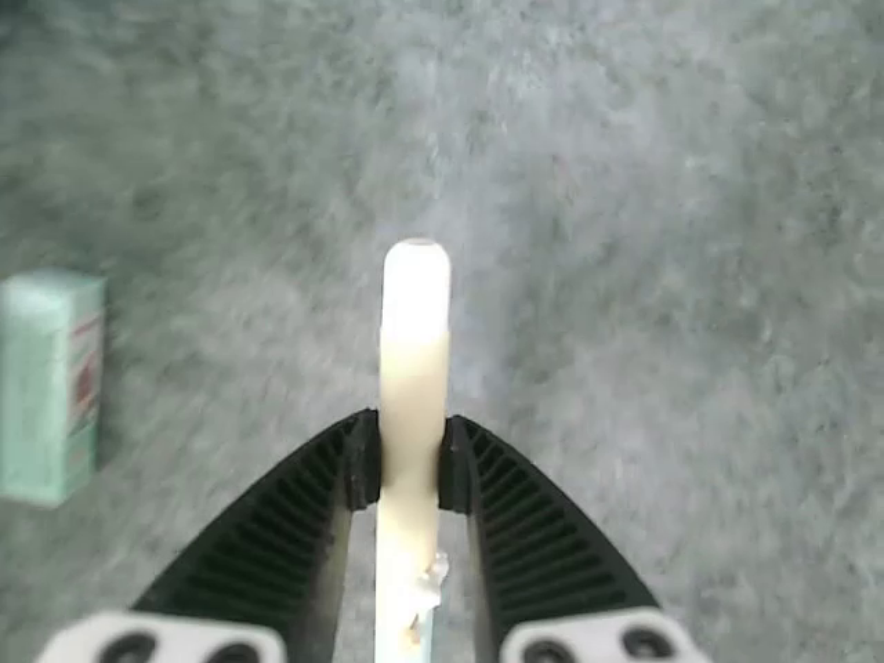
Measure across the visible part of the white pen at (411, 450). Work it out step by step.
Actual span ≈ 1.1 cm
Edge pixels: (381, 450), (438, 451)
Span in pixels = √((438 − 381)² + (451 − 450)²) = 57 px
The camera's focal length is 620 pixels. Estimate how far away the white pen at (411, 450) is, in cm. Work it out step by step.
Distance = focal length × actual span ÷ span in pixels = 620 × 1.1 ÷ 57 = 12.0 cm
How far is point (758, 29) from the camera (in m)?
0.145
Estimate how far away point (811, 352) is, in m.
0.170
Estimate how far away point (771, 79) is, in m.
0.149
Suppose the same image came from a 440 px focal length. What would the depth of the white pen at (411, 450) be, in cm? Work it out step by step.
Distance = focal length × actual span ÷ span in pixels = 440 × 1.1 ÷ 57 = 8.5 cm
